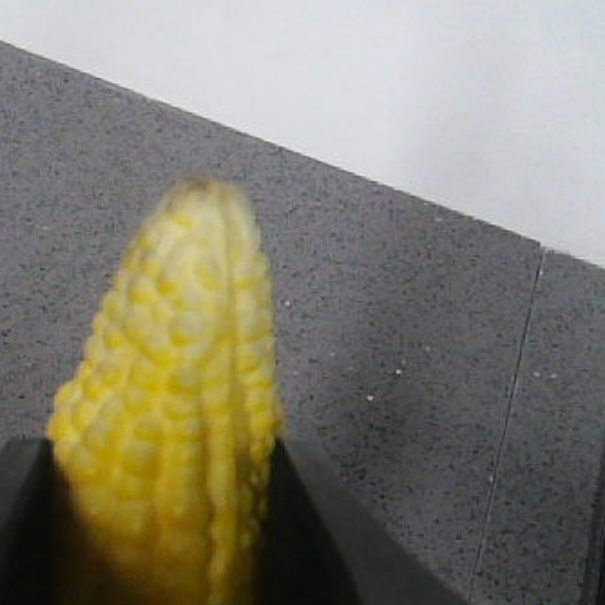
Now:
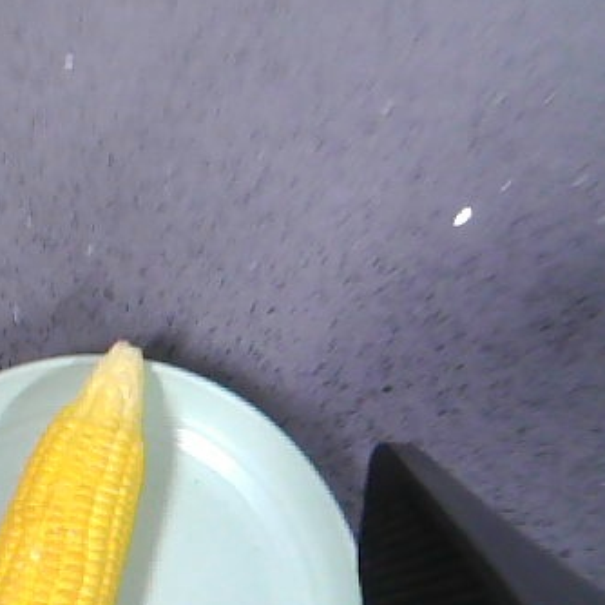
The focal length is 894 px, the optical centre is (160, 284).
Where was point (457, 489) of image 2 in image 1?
on the gripper
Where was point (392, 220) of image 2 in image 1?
hidden
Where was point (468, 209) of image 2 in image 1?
hidden
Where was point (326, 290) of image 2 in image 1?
hidden
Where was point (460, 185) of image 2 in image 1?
hidden
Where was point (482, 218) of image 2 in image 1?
hidden
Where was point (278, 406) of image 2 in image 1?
hidden
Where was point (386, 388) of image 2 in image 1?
hidden
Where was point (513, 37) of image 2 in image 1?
[297, 254]
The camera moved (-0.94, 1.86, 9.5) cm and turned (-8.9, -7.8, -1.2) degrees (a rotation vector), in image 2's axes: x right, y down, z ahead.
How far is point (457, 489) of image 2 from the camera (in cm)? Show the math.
In image 1: it moves with the camera, so can't triangulate
Estimated depth ~ 10.3 cm
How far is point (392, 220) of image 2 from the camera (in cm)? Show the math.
In image 1: hidden, so can't triangulate
Estimated depth ~ 38.7 cm
